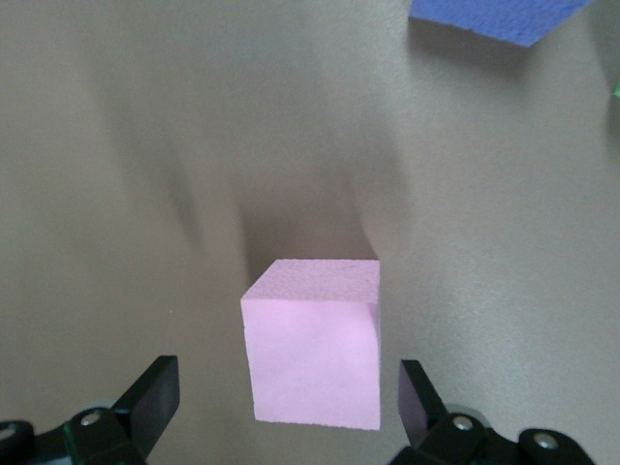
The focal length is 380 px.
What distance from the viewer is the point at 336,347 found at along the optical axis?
6.37 inches

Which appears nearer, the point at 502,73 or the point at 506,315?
the point at 502,73

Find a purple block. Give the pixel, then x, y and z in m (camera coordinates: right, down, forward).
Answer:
[494,16], at (0.076, -0.092, 0.156)

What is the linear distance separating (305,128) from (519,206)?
119 millimetres

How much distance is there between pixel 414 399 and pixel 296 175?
12.8 centimetres

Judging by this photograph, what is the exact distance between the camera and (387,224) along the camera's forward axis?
206 millimetres

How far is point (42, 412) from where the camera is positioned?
28.0 cm

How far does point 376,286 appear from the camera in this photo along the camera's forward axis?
173 millimetres

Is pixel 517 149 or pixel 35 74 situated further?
pixel 35 74

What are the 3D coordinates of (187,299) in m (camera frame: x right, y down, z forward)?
(-0.080, 0.040, 0.238)

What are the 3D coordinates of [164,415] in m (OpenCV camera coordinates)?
(-0.054, 0.065, 0.136)

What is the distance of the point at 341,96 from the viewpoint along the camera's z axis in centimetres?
19.5

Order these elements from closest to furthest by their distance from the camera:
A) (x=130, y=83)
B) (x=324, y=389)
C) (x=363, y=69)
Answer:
(x=324, y=389), (x=363, y=69), (x=130, y=83)

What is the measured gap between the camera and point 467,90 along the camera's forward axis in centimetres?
18.5

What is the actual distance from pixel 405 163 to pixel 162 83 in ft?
0.47

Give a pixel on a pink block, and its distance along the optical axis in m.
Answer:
(312, 357), 0.165 m

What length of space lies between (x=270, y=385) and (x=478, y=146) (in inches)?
6.08

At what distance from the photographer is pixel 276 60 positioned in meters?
0.20

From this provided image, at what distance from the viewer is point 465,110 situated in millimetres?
187
